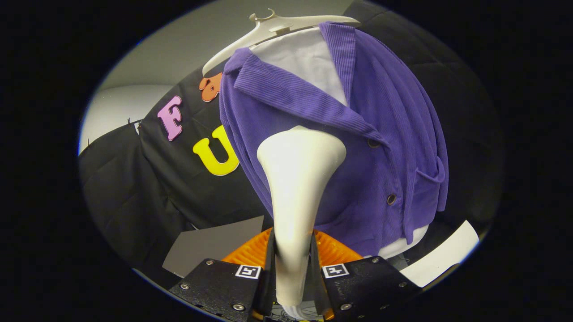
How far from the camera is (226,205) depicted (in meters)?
0.917

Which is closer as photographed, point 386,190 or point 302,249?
point 302,249

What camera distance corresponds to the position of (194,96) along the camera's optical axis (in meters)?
0.708

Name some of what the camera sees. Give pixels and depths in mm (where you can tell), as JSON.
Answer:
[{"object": "white strip", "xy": [447, 257]}, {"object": "purple corduroy jacket", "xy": [380, 147], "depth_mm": 186}, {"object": "pale wall", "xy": [179, 49]}, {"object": "white hanger", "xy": [268, 27]}, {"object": "grey panel", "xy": [215, 246], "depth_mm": 350}, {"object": "garment steamer", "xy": [297, 179], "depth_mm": 129}]

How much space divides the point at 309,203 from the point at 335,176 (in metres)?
0.113

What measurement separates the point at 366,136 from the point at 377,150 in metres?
0.036

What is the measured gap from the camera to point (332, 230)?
260 mm

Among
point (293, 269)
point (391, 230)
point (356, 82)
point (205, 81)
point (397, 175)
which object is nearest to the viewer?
point (293, 269)

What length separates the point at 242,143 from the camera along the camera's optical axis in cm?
22.8

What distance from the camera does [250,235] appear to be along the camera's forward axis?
0.348 metres

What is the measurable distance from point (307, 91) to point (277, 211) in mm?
173

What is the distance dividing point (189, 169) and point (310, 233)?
1.004 m

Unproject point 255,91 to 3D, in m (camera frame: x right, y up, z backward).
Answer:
(-0.048, 0.118, -0.171)

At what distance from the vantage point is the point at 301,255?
108 millimetres

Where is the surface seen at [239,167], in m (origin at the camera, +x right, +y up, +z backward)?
(-0.315, -0.007, -0.858)

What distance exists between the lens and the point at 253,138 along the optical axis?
0.215 meters

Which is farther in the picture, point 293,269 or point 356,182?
point 356,182

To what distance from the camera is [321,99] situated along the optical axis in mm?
172
